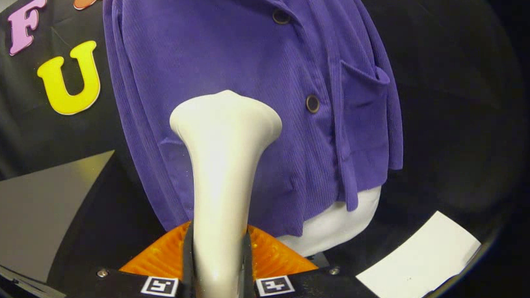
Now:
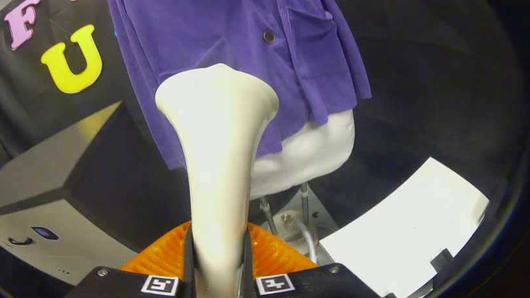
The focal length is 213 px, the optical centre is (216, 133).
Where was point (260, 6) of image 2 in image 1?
[307, 57]
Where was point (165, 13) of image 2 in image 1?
[177, 52]
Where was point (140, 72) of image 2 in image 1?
[137, 125]
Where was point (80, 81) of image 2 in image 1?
[76, 103]
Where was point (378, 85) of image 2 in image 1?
hidden
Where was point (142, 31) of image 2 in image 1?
[143, 73]
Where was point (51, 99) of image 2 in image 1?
[43, 117]
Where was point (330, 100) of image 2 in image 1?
[363, 176]
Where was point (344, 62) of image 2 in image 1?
[387, 133]
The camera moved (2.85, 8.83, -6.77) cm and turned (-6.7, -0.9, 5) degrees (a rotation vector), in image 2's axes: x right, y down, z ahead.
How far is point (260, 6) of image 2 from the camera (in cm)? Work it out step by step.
Same point in image 1: (307, 57)
Lens distortion: too large to triangulate
Depth by eye ≈ 26.6 cm
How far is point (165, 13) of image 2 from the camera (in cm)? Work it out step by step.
Same point in image 1: (177, 52)
Lens distortion: too large to triangulate
Depth by eye ≈ 28.2 cm
